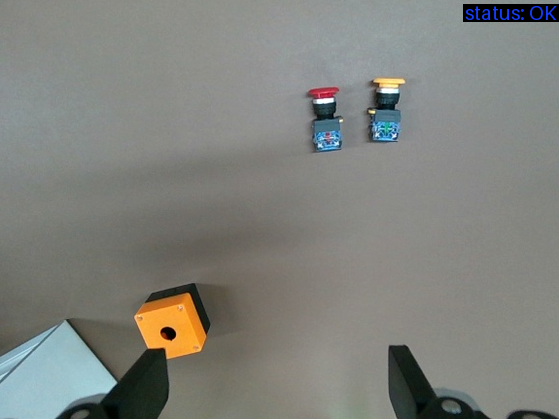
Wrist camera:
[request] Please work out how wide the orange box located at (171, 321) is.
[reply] 3.6 inches
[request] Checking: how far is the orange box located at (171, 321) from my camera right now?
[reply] 20.0 inches
